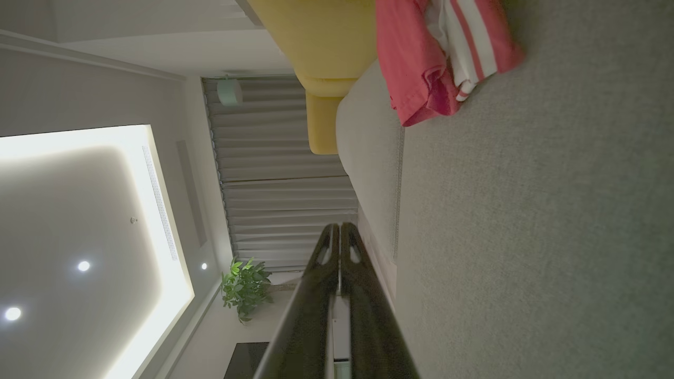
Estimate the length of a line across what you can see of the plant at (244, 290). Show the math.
Physical span ≈ 58.6 cm
Edge pixels: (222, 293), (267, 288)
Span in pixels = √((267 - 222)² + (293 - 288)²) = 45 px
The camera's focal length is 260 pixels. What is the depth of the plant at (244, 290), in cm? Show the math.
Depth = focal length · physical span / span in pixels = 260 · 58.6 / 45 = 338.6 cm
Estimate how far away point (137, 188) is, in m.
2.566
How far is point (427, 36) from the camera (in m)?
0.161
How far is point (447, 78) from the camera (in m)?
0.197
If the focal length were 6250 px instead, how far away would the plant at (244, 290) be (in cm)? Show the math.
Depth = focal length · physical span / span in pixels = 6250 · 58.6 / 45 = 8138.9 cm
